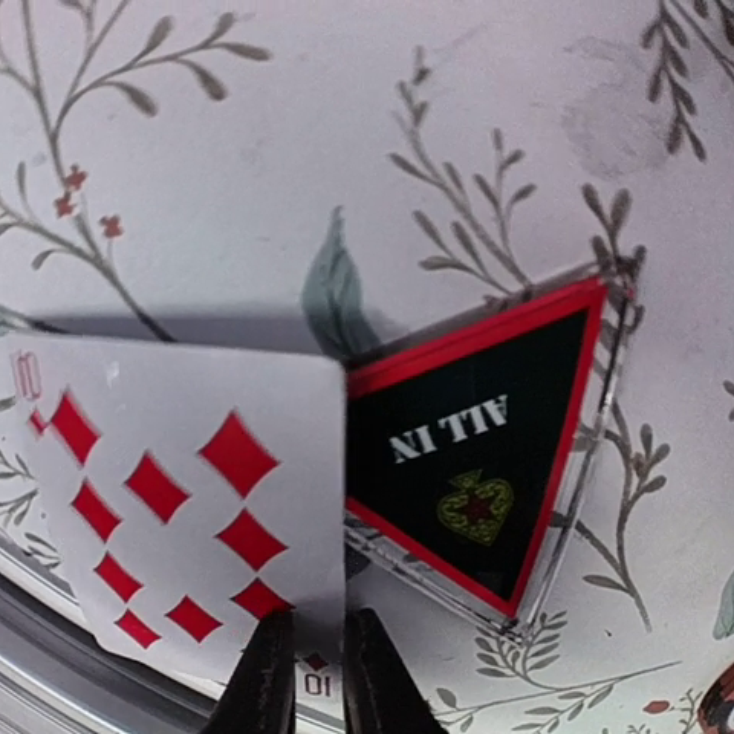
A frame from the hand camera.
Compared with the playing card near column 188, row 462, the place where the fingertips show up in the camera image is lower.
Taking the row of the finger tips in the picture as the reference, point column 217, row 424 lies above it.
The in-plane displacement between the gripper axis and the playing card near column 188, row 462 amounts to 2 centimetres left and 4 centimetres up.
